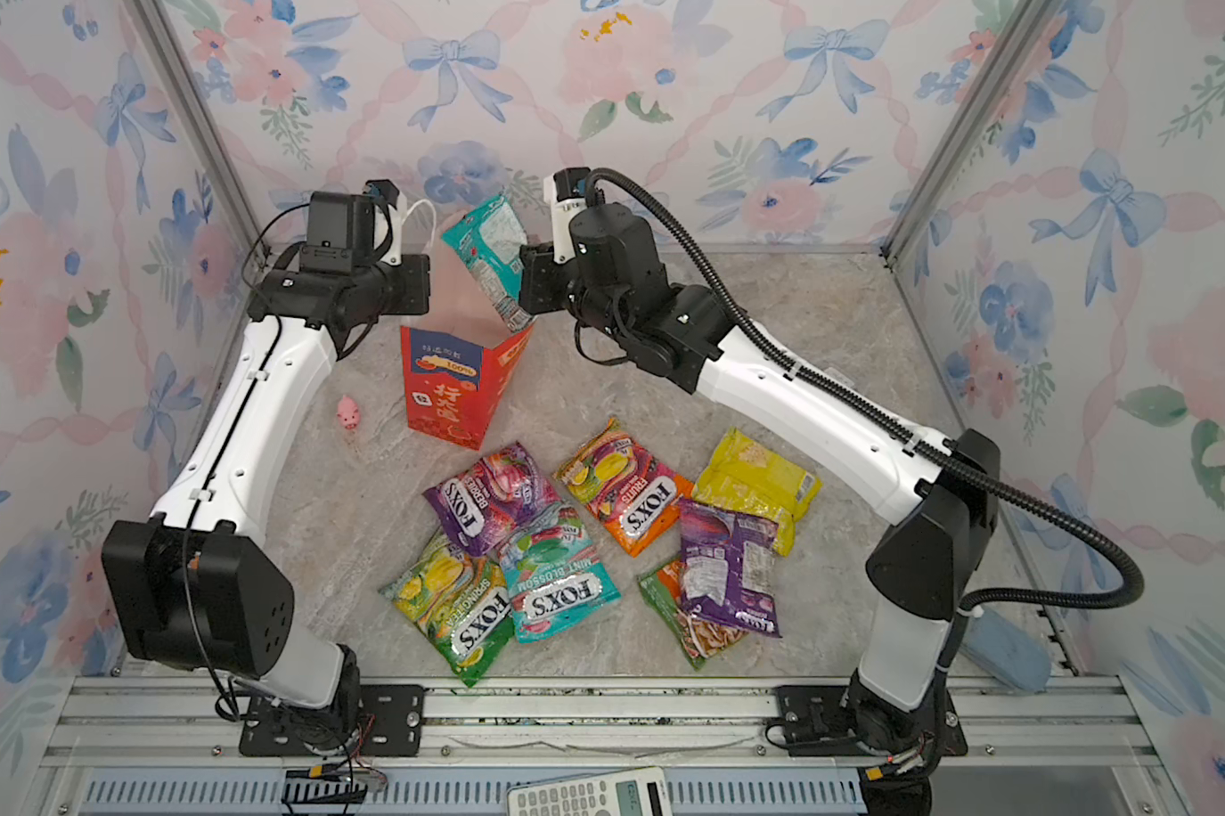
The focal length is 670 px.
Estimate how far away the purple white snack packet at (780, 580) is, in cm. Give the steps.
Real span ≈ 14.1 cm
Endpoints: (779, 522), (780, 637)
Apparent span = √((780 - 779)² + (637 - 522)²) = 115 px
Depth = focal length · real span / apparent span = 670 · 14.1 / 115 = 82.1 cm
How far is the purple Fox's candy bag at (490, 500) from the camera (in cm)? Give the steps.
Real span ≈ 10.4 cm
Endpoints: (471, 466), (510, 533)
Apparent span = √((510 - 471)² + (533 - 466)²) = 78 px
Depth = focal length · real span / apparent span = 670 · 10.4 / 78 = 89.3 cm
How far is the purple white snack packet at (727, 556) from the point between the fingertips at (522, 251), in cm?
46.1
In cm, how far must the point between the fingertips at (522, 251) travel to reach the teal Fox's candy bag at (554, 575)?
40.2
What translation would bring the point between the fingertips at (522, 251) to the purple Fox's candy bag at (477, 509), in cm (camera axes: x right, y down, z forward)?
-6.2, 32.6, 10.4
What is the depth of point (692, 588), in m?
0.82
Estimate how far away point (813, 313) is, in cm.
114.5
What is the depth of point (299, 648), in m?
0.57
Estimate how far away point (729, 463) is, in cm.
93.8
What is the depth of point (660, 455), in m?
0.97
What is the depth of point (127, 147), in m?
0.89
